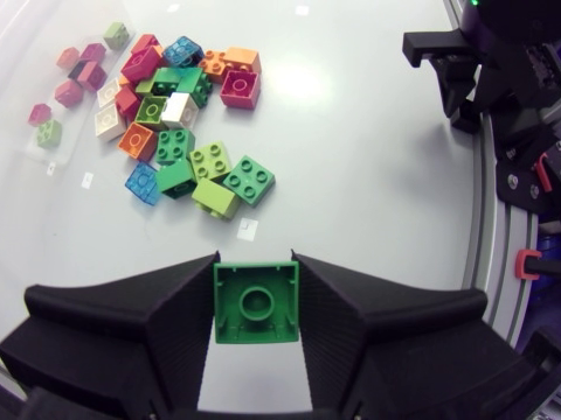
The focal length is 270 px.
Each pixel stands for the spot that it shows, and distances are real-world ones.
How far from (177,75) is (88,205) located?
6.89 inches

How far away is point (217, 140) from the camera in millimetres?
245

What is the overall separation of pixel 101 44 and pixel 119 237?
0.246 meters

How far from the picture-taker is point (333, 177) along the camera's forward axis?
23.4 centimetres

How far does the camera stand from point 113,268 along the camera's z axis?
22.8 centimetres

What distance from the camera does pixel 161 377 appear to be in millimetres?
45

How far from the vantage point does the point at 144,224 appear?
23.4 centimetres

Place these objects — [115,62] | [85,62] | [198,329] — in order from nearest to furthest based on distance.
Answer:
1. [198,329]
2. [85,62]
3. [115,62]

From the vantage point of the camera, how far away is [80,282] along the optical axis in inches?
8.90

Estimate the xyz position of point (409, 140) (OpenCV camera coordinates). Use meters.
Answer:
(0.130, -0.066, 0.236)

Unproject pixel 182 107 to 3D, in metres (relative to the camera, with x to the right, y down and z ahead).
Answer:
(-0.089, -0.094, 0.219)

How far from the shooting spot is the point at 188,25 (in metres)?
0.277

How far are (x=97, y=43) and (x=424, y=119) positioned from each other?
0.396 m

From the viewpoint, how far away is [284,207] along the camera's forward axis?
0.231 m

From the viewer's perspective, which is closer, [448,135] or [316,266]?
[316,266]

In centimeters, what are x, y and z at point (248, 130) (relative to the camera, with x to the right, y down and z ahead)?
(-3.0, -7.7, 24.5)

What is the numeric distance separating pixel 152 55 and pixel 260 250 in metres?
0.224

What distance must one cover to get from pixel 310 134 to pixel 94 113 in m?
0.271

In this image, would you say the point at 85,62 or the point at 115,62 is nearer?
the point at 85,62

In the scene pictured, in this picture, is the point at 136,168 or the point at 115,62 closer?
the point at 136,168

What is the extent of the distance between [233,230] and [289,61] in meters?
0.190

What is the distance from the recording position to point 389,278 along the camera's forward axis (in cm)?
21.7

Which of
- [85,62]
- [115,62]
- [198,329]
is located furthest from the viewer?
[115,62]
